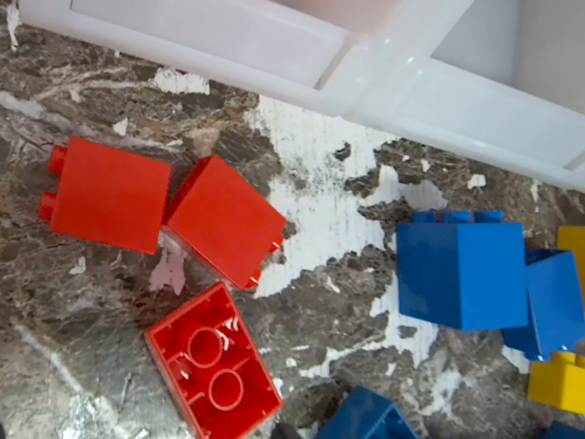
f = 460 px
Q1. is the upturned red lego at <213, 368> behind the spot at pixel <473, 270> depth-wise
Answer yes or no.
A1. No.

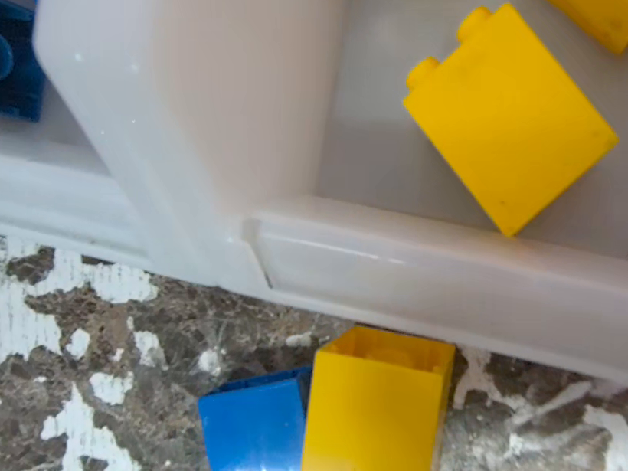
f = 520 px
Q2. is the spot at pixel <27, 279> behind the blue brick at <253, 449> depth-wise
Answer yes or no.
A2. Yes.

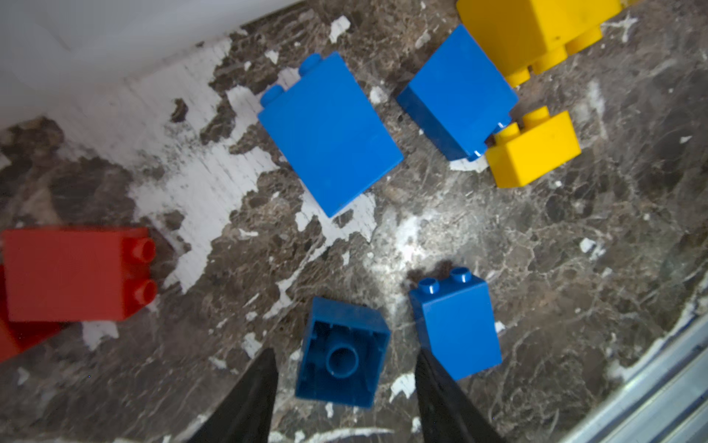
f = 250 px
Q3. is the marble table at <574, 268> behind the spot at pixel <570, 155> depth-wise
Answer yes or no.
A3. Yes.

